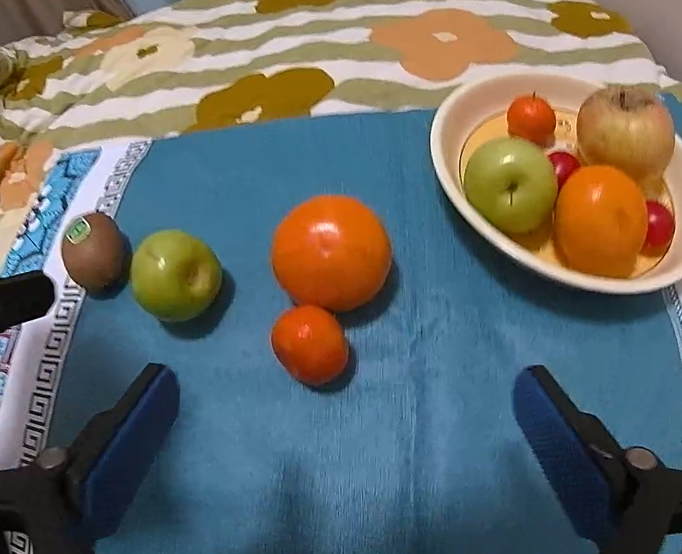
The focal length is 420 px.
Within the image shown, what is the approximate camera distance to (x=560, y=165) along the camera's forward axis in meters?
0.219

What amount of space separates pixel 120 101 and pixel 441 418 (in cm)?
91.9

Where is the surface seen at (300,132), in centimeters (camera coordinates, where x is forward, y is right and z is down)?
(32.0, -3.3, -11.7)

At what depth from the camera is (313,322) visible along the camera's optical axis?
0.189 m

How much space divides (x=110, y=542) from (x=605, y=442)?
23.9cm

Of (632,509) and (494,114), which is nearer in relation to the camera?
(632,509)

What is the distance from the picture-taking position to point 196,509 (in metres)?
0.179

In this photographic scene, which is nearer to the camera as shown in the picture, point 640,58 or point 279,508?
point 279,508

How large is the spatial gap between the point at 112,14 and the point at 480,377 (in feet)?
5.774

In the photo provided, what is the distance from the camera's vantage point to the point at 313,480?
182mm

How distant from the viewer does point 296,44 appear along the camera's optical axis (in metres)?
0.743

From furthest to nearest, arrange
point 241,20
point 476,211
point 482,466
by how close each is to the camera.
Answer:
1. point 241,20
2. point 476,211
3. point 482,466

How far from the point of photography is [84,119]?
767 millimetres

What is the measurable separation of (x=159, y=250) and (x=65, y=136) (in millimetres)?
817

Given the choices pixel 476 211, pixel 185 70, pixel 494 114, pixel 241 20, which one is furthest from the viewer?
pixel 241 20

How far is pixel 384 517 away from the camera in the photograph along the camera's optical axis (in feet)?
0.552

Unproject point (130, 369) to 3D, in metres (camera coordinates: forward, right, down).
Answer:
(0.226, -0.129, 0.058)

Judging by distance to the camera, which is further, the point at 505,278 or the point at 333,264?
the point at 505,278

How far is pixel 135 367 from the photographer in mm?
227

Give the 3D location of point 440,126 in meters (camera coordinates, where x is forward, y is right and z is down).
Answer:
(0.246, 0.064, -0.096)

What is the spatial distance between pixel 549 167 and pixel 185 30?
1.036m

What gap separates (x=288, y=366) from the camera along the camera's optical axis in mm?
193

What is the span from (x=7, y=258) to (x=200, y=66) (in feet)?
2.166
